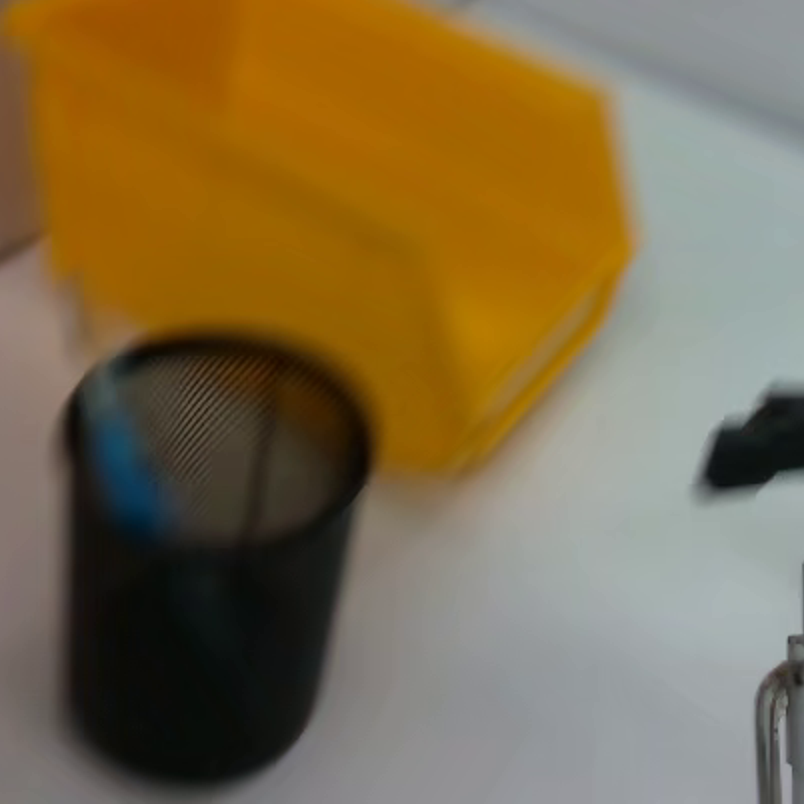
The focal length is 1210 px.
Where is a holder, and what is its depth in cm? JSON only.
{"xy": [215, 579], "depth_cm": 30.0}
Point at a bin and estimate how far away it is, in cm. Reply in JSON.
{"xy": [329, 251], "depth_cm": 40.8}
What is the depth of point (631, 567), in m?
0.472
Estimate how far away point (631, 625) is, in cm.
44.9
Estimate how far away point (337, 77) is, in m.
0.534
